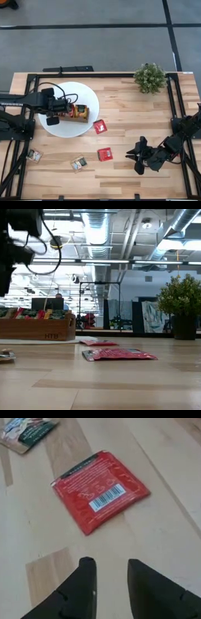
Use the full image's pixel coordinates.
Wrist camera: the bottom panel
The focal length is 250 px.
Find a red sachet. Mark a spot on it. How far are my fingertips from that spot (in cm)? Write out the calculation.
Where the fingertips would meet: at (112, 567), depth ≈ 10.9 cm
Red sachet: at (100, 489), depth ≈ 21.6 cm
Ahead = object depth - fingertip depth = 21.6 - 10.9 = 10.7 cm
Right of the fingertips ≈ 0.0 cm
Down from the fingertips ≈ -4.9 cm
Straight-line distance = sqrt(ahead^2 + right^2 + down^2) = sqrt(10.7^2 + 0.0^2 + (-4.9)^2) = 11.8 cm
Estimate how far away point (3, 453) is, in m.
0.298
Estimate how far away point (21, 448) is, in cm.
29.0
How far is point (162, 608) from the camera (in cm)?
6.8
